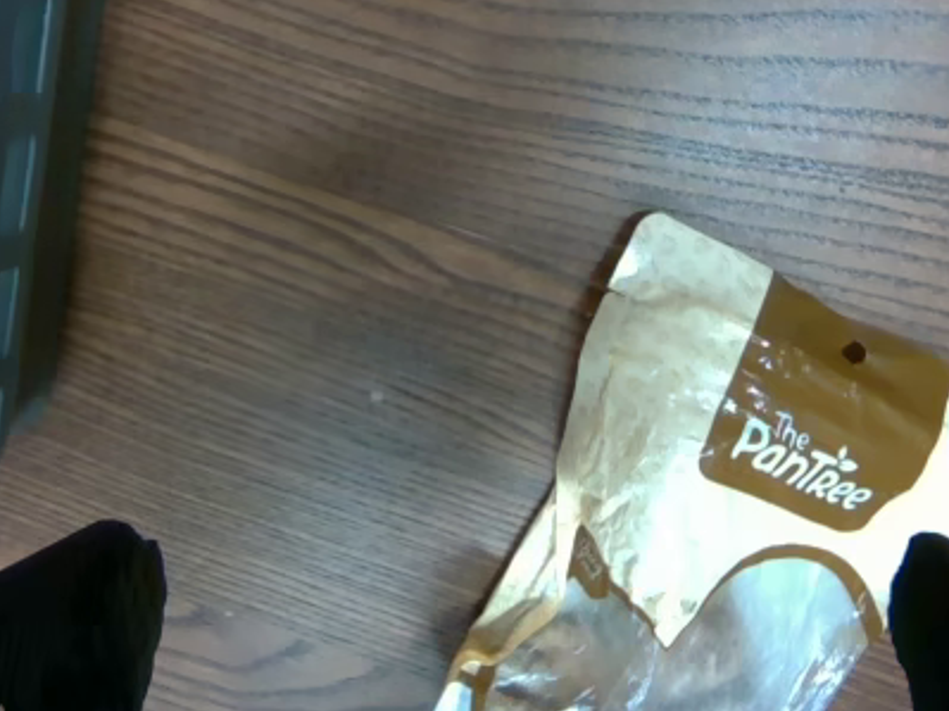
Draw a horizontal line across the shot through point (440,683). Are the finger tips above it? yes
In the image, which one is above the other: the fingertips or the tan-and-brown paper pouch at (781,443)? the tan-and-brown paper pouch at (781,443)
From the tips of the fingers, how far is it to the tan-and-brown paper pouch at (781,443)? 153 millimetres
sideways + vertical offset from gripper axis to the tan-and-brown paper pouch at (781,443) right by 78 millimetres / down by 67 millimetres
